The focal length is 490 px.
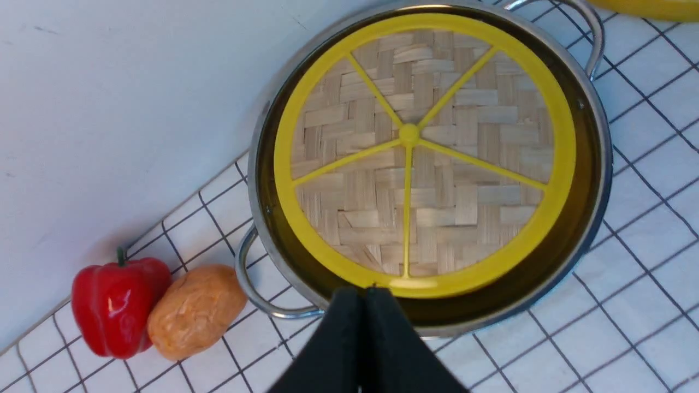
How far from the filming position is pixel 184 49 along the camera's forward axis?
36.4 cm

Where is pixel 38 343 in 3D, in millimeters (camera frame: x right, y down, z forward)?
(-319, 143, 504)

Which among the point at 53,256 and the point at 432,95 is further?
the point at 53,256

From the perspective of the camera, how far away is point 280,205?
0.385 meters

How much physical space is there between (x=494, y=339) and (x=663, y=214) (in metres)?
0.166

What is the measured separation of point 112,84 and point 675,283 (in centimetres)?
44.3

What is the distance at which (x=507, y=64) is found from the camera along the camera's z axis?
1.127 ft

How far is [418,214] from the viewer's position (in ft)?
1.128

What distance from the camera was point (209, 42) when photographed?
0.374m

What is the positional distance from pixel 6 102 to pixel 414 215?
273 millimetres

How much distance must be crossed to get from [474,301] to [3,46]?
0.331 m

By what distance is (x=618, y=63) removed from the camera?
42.4 centimetres

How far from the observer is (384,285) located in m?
0.348

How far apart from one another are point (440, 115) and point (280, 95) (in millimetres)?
141

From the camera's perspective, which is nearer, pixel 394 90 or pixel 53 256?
pixel 394 90

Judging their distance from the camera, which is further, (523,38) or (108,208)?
(108,208)

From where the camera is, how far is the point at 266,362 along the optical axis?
44.1 cm

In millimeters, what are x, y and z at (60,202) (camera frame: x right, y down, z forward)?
(-244, 0, 415)

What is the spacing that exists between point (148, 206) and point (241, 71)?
0.563 ft

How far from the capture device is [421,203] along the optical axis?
0.343m

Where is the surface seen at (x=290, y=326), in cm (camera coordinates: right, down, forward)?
(-5.5, 11.1, 44.2)
